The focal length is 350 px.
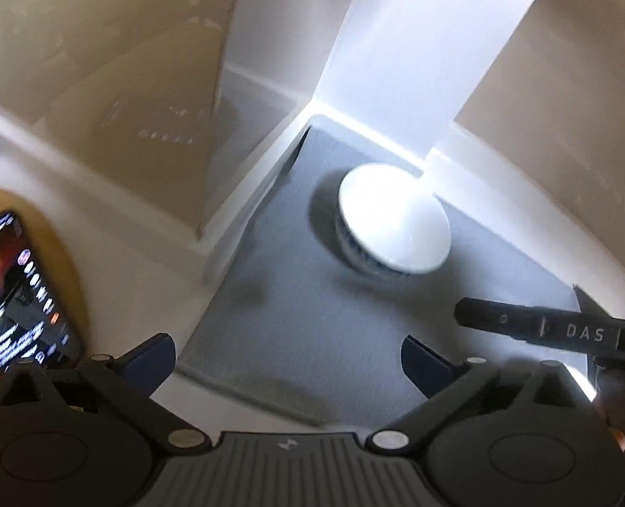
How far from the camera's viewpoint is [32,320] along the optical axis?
7.79 inches

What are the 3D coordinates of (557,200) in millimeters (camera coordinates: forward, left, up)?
(449, -388, 82)

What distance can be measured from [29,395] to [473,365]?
0.127 metres

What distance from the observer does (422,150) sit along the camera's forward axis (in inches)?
13.85

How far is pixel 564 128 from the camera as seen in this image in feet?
1.205

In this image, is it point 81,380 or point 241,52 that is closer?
point 81,380

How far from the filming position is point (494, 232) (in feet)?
1.426

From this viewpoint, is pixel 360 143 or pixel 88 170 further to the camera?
pixel 360 143

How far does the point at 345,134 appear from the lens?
0.369 metres

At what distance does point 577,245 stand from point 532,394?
55.3 centimetres

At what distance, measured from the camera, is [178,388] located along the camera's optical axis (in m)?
0.232

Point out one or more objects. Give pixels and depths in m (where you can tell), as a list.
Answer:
- pillar (416, 58): 0.279 m
- phone (18, 288): 0.204 m
- grey mat (308, 325): 0.290 m
- blue patterned band (367, 257)

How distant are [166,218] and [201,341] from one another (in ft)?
0.322

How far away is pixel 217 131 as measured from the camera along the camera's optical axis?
0.526ft

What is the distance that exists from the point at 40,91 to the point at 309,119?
271mm

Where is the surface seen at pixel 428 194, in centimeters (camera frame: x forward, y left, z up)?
(33.5, -11.7, 5.9)

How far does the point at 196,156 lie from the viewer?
166 mm

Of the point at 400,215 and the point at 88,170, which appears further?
the point at 400,215
